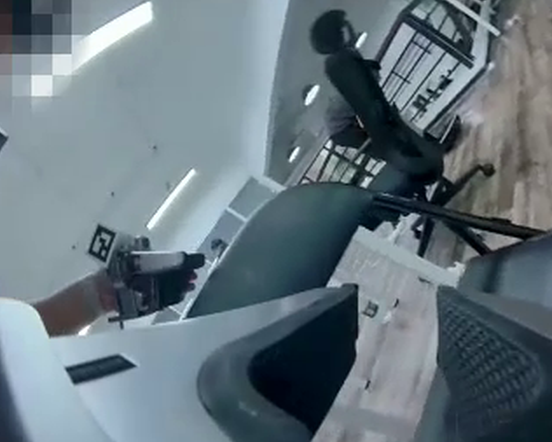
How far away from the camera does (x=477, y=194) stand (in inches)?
41.52

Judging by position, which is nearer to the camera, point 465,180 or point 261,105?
point 465,180

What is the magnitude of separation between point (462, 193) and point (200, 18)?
3.966 metres

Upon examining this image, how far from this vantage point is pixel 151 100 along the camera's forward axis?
3891 mm

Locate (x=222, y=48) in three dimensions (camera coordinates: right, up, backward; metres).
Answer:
(-0.994, 2.512, -3.687)

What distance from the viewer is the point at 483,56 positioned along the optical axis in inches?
61.72

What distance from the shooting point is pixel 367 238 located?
82.8 centimetres

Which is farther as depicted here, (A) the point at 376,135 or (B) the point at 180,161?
(B) the point at 180,161

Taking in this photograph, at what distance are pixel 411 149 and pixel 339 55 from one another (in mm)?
500

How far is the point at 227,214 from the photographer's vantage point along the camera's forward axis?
18.354 ft

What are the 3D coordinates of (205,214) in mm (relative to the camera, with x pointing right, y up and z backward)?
(-1384, 114, -5560)

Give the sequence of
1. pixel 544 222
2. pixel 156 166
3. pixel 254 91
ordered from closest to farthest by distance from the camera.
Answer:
pixel 544 222, pixel 254 91, pixel 156 166

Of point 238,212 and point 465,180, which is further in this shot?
point 238,212

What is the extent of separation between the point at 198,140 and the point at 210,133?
0.933 feet

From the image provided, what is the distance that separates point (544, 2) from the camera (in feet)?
2.746

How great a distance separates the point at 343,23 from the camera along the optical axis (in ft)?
2.849

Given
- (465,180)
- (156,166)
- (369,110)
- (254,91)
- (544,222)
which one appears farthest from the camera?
(156,166)

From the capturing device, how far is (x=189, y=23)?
10.477ft

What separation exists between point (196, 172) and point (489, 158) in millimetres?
5386

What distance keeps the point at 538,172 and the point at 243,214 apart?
5.242 meters

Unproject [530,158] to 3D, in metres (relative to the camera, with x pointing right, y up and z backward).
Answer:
(1.015, 0.214, -0.716)

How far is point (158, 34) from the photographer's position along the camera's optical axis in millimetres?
3003

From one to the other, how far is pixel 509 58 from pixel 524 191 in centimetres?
143.9
